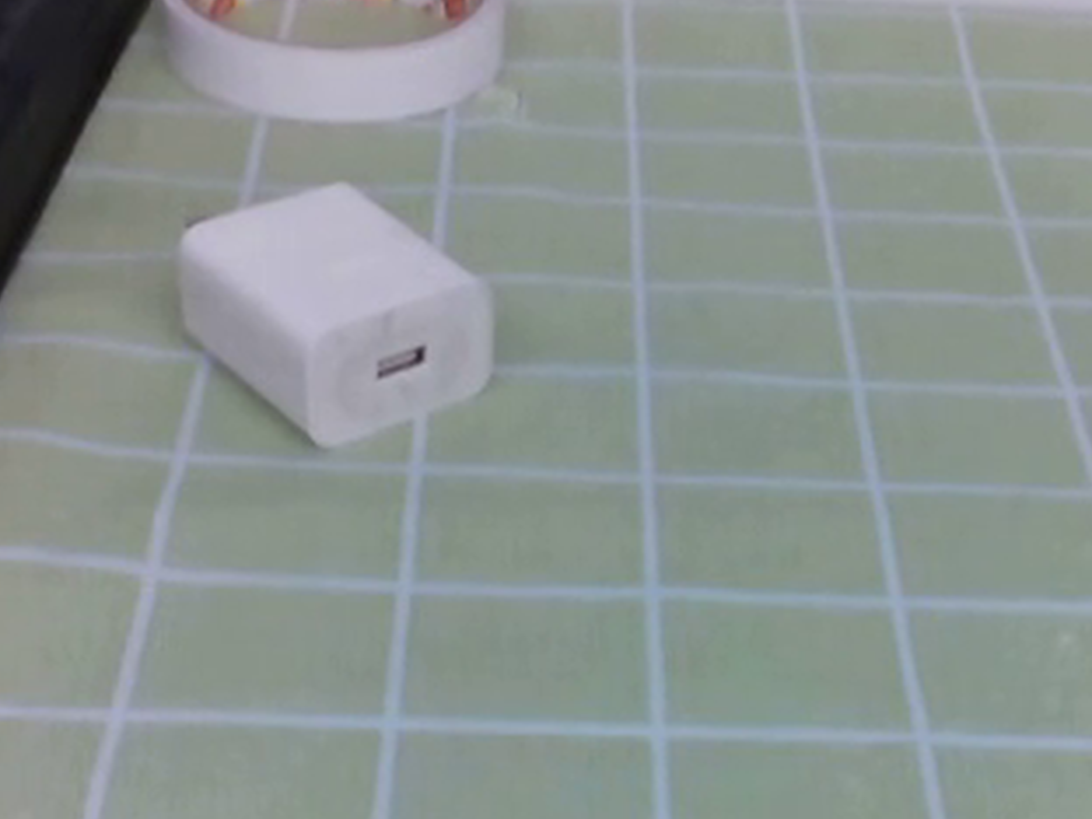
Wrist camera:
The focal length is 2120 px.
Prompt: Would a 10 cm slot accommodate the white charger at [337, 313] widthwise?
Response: yes

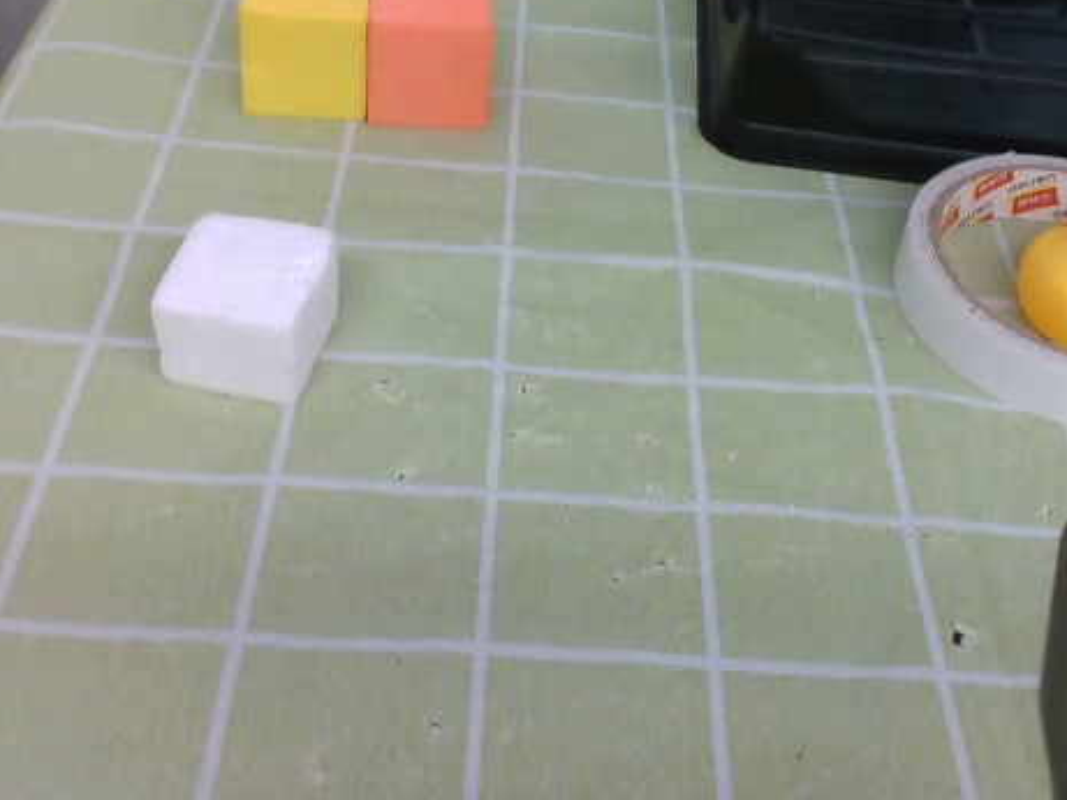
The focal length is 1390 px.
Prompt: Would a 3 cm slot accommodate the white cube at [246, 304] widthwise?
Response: no

